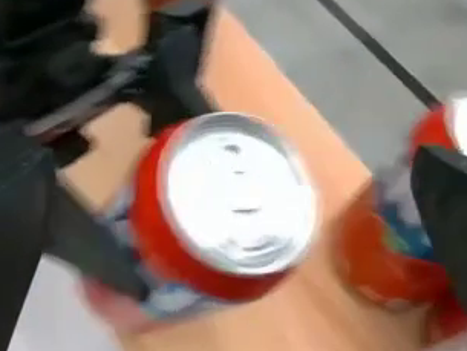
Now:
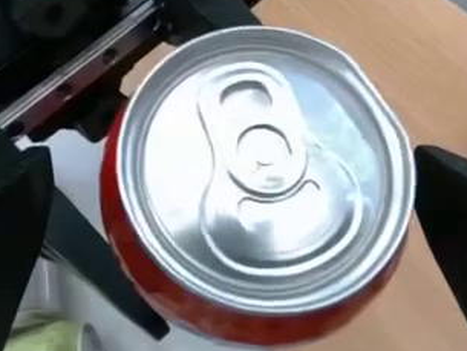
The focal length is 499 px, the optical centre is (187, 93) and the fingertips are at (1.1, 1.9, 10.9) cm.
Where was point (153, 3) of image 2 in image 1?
[132, 75]
